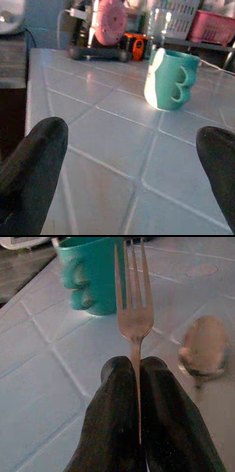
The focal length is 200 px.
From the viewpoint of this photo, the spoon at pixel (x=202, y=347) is 0.16 meters away.
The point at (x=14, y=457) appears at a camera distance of 0.14 meters.
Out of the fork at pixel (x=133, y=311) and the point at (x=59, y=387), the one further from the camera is the point at (x=59, y=387).
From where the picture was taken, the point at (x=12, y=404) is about 0.18 meters away.
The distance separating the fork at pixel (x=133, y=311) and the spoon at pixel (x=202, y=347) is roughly 0.07 meters.
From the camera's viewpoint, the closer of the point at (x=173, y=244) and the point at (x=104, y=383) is the point at (x=104, y=383).
